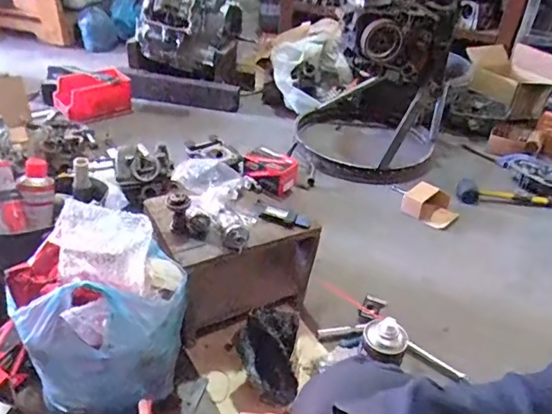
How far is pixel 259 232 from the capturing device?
0.90 metres

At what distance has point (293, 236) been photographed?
2.969 feet

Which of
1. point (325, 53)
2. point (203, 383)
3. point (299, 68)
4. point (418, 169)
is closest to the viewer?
point (203, 383)

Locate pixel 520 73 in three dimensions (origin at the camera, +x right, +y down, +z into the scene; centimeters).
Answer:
(95.5, -52.3, 193.4)

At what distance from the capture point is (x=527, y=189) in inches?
58.63

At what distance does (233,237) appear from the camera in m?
0.83

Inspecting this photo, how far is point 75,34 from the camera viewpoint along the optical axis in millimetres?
2322

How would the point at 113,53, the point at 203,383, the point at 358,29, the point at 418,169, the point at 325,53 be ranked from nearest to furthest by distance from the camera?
the point at 203,383 → the point at 358,29 → the point at 418,169 → the point at 325,53 → the point at 113,53

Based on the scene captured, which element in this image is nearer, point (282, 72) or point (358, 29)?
point (358, 29)

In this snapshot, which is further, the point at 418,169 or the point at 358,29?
the point at 418,169

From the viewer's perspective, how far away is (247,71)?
204.5 cm

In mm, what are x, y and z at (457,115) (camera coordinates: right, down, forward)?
(673, -339, 1833)

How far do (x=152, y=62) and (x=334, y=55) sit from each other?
2.232ft

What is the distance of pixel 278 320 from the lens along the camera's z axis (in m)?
0.84

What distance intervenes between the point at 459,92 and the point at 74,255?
157.8 centimetres

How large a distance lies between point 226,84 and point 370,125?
546 mm

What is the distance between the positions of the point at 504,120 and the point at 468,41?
1.487 feet

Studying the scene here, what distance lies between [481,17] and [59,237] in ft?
6.01

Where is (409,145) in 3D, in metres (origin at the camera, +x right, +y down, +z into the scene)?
(0.470, -0.216, 1.738)

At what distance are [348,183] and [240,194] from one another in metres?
0.59

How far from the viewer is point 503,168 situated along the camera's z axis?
1.61m

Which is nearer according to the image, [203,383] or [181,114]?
[203,383]

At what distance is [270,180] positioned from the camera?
974mm
